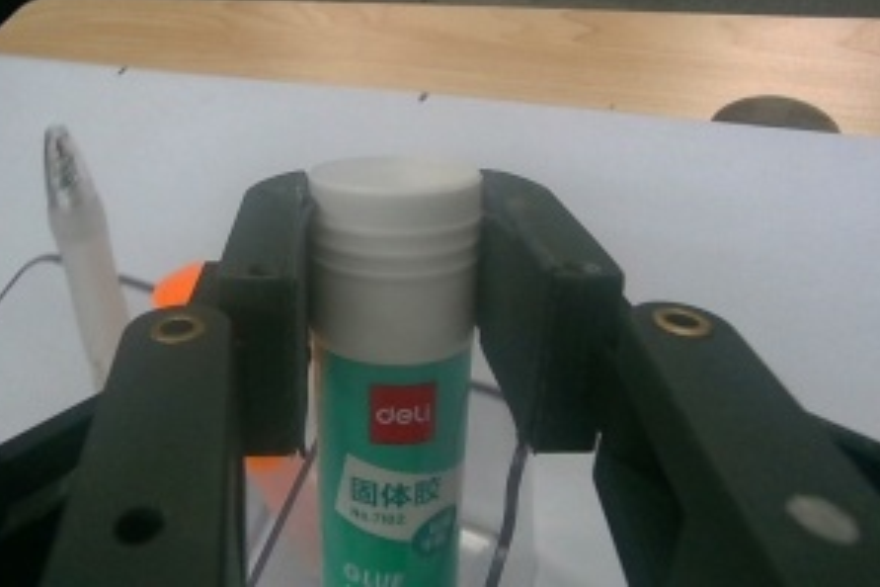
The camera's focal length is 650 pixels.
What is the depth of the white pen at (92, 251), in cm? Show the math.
Physical span: about 1.0 cm
Opposite edges: (62, 260), (110, 247)
Apparent span = sqrt((110 - 62)^2 + (260 - 247)^2) = 50 px
Depth = focal length * physical span / apparent span = 650 * 1.0 / 50 = 13.0 cm
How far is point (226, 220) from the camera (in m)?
0.30
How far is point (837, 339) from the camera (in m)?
0.20
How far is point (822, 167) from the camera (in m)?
0.24
